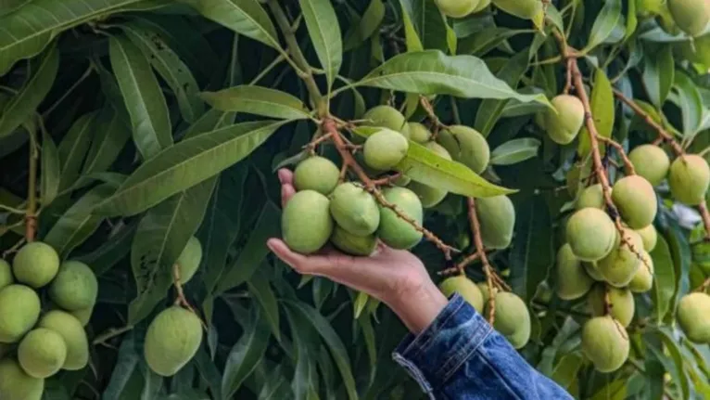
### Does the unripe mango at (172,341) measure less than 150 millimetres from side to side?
yes

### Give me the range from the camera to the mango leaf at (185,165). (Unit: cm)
about 150.5 centimetres

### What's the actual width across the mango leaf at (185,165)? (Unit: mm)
about 46 millimetres

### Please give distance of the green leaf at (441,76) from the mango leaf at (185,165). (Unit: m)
about 0.297 metres

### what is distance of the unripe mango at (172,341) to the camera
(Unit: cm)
about 159.4 centimetres

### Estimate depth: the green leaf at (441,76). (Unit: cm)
about 156.2 centimetres

